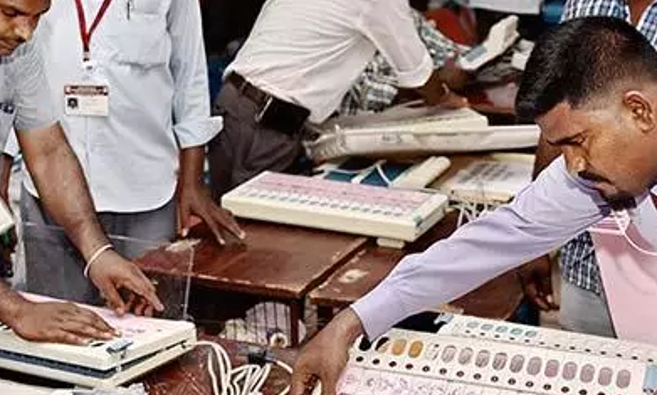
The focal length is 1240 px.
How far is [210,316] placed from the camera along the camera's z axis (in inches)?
103

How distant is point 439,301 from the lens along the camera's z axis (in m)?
1.93

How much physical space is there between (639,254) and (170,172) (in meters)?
1.11

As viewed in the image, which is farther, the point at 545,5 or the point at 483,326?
the point at 545,5

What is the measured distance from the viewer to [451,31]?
200 inches

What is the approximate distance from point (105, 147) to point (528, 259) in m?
1.12

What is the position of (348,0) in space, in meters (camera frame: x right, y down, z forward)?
(0.05, -0.50, 3.16)

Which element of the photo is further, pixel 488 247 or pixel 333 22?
pixel 333 22

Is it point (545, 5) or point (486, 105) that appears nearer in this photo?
point (486, 105)

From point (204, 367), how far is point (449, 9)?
413 cm

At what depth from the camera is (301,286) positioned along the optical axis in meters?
2.39

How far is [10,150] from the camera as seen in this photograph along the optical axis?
269 cm

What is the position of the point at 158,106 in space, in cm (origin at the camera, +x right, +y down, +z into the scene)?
(-38, -20, 277)

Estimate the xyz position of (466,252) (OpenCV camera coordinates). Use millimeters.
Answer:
(213, 85, 1917)

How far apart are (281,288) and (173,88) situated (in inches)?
26.1

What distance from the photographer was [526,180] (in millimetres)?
3074

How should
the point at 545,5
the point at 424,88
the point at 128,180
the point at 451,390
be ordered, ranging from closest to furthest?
the point at 451,390, the point at 128,180, the point at 424,88, the point at 545,5

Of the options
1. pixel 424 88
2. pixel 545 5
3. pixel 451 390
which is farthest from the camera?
pixel 545 5

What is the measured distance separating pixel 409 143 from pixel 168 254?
0.93m

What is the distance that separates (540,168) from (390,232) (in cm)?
35

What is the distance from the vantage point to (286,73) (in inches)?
125

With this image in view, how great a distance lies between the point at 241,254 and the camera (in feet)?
8.44

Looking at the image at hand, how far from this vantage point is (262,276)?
96.4 inches
